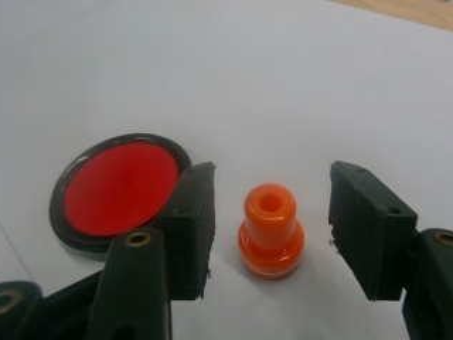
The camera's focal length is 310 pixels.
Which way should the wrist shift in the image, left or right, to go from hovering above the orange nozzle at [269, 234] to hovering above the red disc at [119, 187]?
left

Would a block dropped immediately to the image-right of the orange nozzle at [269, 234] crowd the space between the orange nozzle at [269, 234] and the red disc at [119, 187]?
no

